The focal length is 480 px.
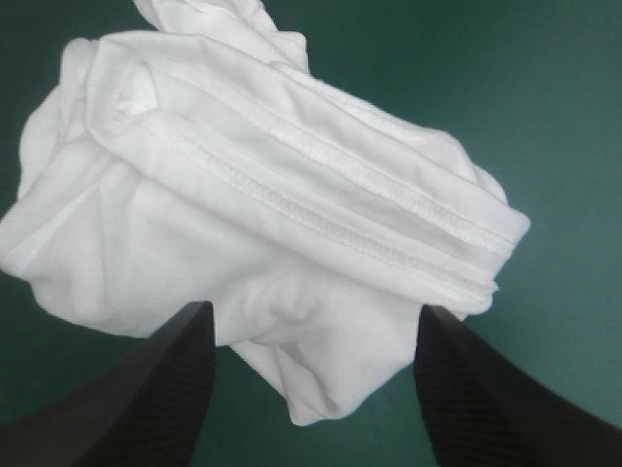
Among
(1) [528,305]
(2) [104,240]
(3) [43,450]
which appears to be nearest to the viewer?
(3) [43,450]

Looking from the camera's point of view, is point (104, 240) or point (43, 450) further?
point (104, 240)

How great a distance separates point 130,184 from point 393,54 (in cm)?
14.1

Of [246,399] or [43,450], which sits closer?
[43,450]

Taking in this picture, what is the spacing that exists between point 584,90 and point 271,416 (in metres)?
0.21

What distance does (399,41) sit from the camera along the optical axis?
9.36 inches

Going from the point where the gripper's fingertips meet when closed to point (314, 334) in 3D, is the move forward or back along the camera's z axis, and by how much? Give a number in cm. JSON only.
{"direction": "forward", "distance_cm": 6.8}

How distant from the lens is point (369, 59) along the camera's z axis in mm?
240

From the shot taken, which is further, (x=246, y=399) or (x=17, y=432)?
(x=246, y=399)

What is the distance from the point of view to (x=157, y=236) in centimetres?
17.5

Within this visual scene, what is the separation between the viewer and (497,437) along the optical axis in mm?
74

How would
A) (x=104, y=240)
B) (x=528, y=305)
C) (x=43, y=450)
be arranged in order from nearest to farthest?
(x=43, y=450) → (x=104, y=240) → (x=528, y=305)

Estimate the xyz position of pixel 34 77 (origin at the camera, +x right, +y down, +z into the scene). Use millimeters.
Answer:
(-162, -79, 285)

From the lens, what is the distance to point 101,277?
0.575ft

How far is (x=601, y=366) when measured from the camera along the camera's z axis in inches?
8.04

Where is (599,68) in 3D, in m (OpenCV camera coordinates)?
(0.129, -0.063, 0.215)

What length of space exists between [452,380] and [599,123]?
0.17 m

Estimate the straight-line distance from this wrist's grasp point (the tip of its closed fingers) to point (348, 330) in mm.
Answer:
67

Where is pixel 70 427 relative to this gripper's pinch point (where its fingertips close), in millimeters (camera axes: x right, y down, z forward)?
(-35, -2, -55)

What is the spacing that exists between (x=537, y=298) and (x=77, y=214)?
191 millimetres

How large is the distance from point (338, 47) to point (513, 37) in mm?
83

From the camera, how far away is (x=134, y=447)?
0.236 ft

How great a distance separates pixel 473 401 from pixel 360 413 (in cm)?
15.4

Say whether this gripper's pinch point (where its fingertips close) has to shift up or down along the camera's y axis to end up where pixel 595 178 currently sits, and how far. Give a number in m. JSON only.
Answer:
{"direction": "up", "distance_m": 0.046}

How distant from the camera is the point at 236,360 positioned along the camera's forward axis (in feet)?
0.80

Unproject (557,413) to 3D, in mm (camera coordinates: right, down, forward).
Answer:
(38, 31, 74)

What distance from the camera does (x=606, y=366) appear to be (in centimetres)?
20.4
